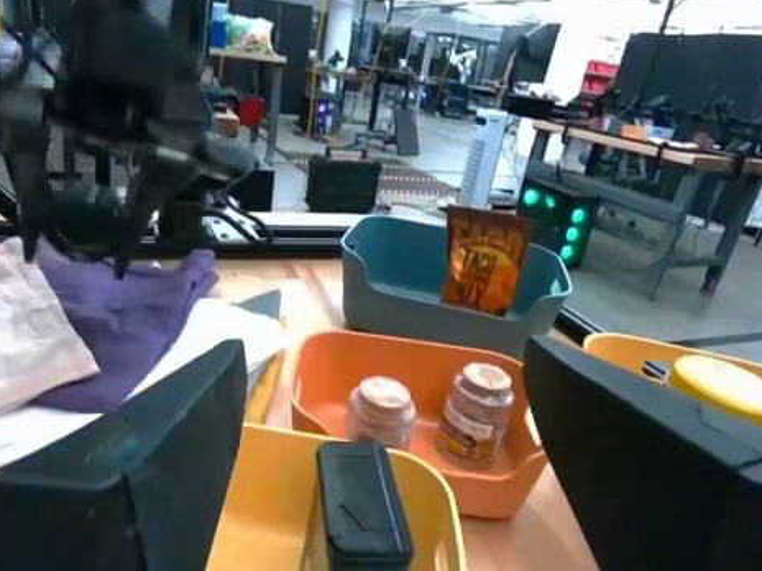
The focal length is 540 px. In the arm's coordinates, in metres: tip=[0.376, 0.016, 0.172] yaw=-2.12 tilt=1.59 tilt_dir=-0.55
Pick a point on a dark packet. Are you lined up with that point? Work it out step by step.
Dark packet: pixel (365, 504)
Spot straight below the gripper: below the picture
Offset right in the picture: about 0.012 m
Offset up in the picture: about 0.064 m
Picture right, in the arm's axes = (cos(yaw), sin(yaw)) = (cos(-2.12), sin(-2.12)) = (-0.522, -0.853)
Picture up, in the arm's axes = (-sin(yaw), cos(yaw)) = (0.853, -0.522)
Move = offset right * picture right + offset up * picture up = 0.012 * (-0.522, -0.853) + 0.064 * (0.853, -0.522) = (0.048, -0.044) m
New position = tip + move = (0.376, 0.016) + (0.048, -0.044) = (0.424, -0.028) m
Length of the move = sqrt(0.048^2 + (-0.044)^2) = 0.065 m
Lined up (within 0.02 m)? 0.065 >= 0.02, so no
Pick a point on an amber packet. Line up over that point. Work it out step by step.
Amber packet: pixel (483, 260)
Spot straight below the gripper: below the picture
Offset right in the picture: about 0.137 m
Offset up in the picture: about 0.370 m
Picture right, in the arm's axes = (cos(yaw), sin(yaw)) = (cos(-2.12), sin(-2.12)) = (-0.522, -0.853)
Picture up, in the arm's axes = (-sin(yaw), cos(yaw)) = (0.853, -0.522)
Move = offset right * picture right + offset up * picture up = 0.137 * (-0.522, -0.853) + 0.370 * (0.853, -0.522) = (0.244, -0.310) m
New position = tip + move = (0.376, 0.016) + (0.244, -0.310) = (0.620, -0.294) m
Length of the move = sqrt(0.244^2 + (-0.310)^2) = 0.395 m
Lined up already (within 0.02 m)? 0.395 >= 0.02, so no
